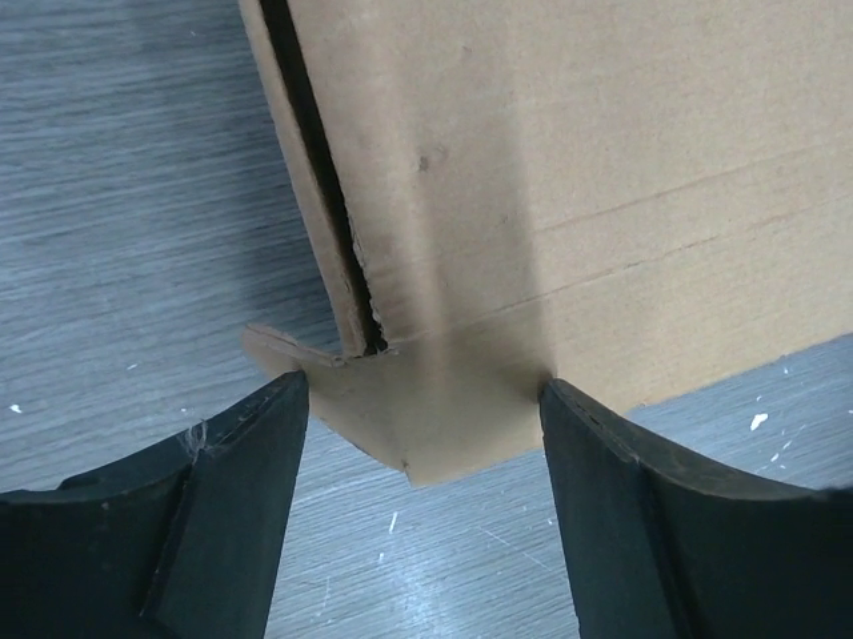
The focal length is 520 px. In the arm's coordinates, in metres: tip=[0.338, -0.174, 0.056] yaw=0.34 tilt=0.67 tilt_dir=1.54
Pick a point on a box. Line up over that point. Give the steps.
Box: at (584, 192)
Spot straight below the gripper: (419, 381)
Gap right in the picture ≈ 0.034 m
Gap up in the picture ≈ 0.053 m
Picture right, in the arm's axes = (cos(yaw), sin(yaw)) = (cos(0.34), sin(0.34)) = (0.943, 0.333)
Picture up, in the arm's axes = (-sin(yaw), cos(yaw)) = (-0.333, 0.943)
Move = gap right * picture right + gap up * picture up = 0.034 * (0.943, 0.333) + 0.053 * (-0.333, 0.943) = (0.014, 0.061) m
Goal = tip + move = (0.338, -0.174) + (0.014, 0.061) = (0.352, -0.113) m
Distance to move = sqrt(0.014^2 + 0.061^2) = 0.063 m
Already lined up (within 0.02 m)? 0.063 >= 0.02, so no
